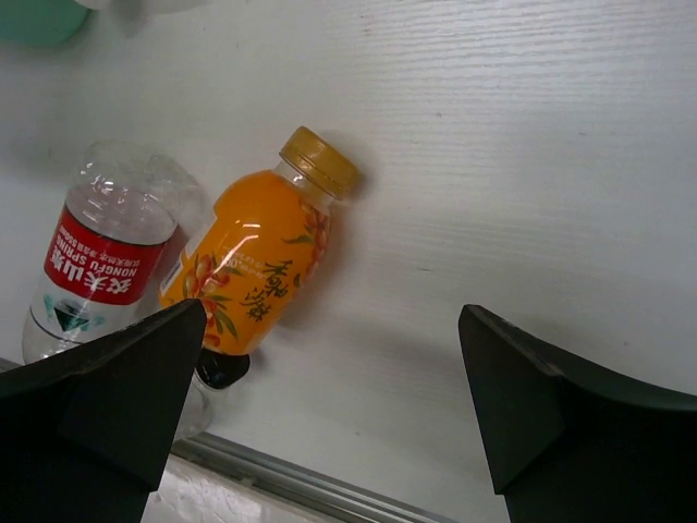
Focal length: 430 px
the surface at (251, 424)-the red-label bottle at (104, 255) closer to camera: the red-label bottle at (104, 255)
the surface at (411, 499) observed depth: 27.2 cm
the surface at (427, 434) depth value: 25.6 cm
the surface at (251, 424) ↔ the red-label bottle at (104, 255) distance: 15.5 cm
the surface at (596, 452) depth from viewpoint: 6.9 cm
d(the surface at (411, 499), the surface at (526, 414)): 21.2 cm
farther object (the surface at (526, 414) | the surface at (224, 130)): the surface at (224, 130)
true distance the surface at (427, 434) to the surface at (214, 21): 27.9 cm
